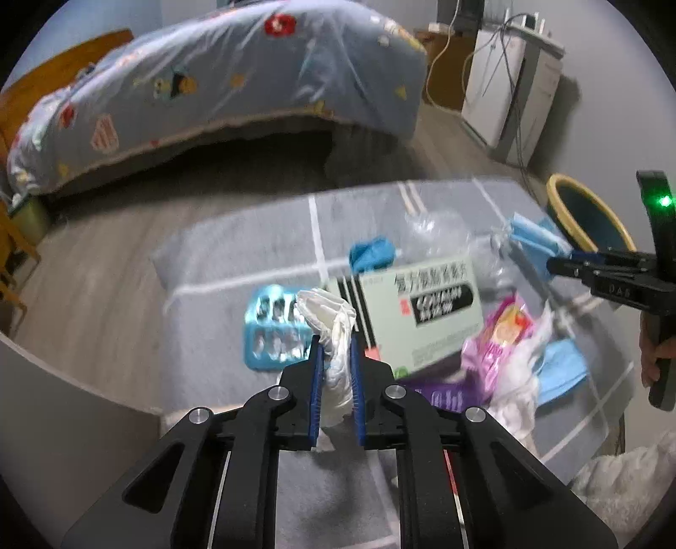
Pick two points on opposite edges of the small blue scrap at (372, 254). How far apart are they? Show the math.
Physical size ≈ 3.8 cm
Edges: (349, 260), (395, 249)
Size in pixels = √((395 - 349)² + (260 - 249)²) = 47 px
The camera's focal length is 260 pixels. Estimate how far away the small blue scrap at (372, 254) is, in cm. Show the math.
Depth = focal length × physical size / size in pixels = 260 × 3.8 / 47 = 21.0 cm
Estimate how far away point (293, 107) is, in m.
0.520
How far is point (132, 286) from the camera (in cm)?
49.2
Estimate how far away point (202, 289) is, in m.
0.226
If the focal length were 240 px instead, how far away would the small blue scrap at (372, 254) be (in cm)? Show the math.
Depth = focal length × physical size / size in pixels = 240 × 3.8 / 47 = 19.4 cm
